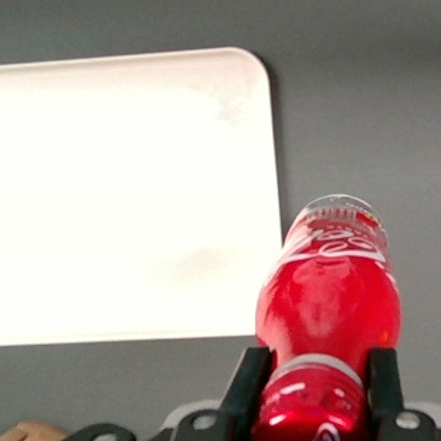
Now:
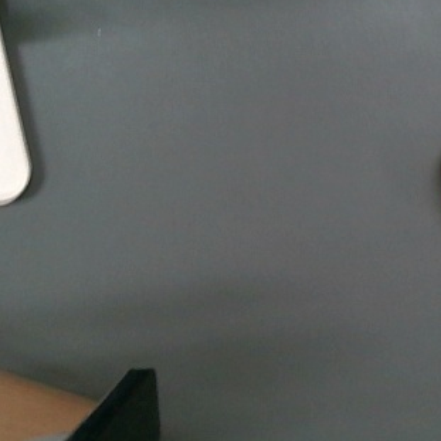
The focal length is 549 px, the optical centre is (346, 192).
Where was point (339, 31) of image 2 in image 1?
out of view
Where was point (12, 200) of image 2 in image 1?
hidden
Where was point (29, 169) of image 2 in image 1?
hidden
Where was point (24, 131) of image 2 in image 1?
hidden
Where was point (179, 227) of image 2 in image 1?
[434, 377]
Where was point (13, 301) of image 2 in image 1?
hidden
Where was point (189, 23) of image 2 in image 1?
out of view
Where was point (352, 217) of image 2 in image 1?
out of view
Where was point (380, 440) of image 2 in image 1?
out of view
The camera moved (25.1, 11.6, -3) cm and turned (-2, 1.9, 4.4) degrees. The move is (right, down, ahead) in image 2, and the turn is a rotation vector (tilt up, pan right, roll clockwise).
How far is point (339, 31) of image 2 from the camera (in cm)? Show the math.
In image 1: out of view, so can't triangulate
Estimated depth ≈ 53.3 cm
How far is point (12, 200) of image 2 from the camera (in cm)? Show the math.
In image 1: hidden, so can't triangulate
Estimated depth ≈ 55.2 cm
